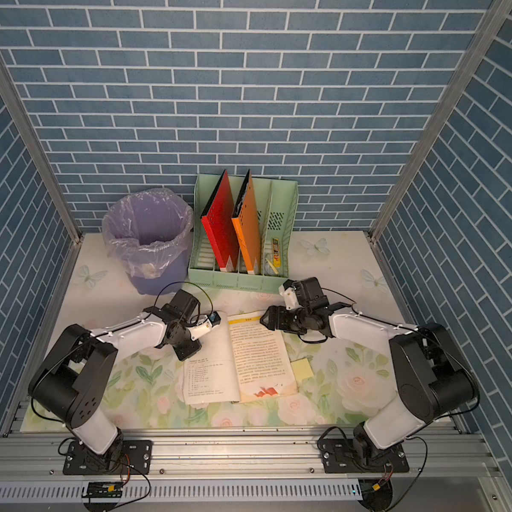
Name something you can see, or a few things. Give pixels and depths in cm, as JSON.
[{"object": "red folder", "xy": [219, 220], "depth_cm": 87.3}, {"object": "orange folder", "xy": [244, 216], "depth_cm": 87.9}, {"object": "pens in organizer", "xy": [276, 262], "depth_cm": 112.8}, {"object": "purple trash bin", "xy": [147, 233], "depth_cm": 104.0}, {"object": "aluminium rail frame", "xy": [449, 477], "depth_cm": 77.3}]
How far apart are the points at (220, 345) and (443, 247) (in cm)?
71.0
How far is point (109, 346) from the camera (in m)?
0.485
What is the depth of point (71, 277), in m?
1.106
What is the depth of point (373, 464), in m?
0.689
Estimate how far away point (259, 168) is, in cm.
104.5
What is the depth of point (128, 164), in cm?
103.4
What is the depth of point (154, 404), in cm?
83.2
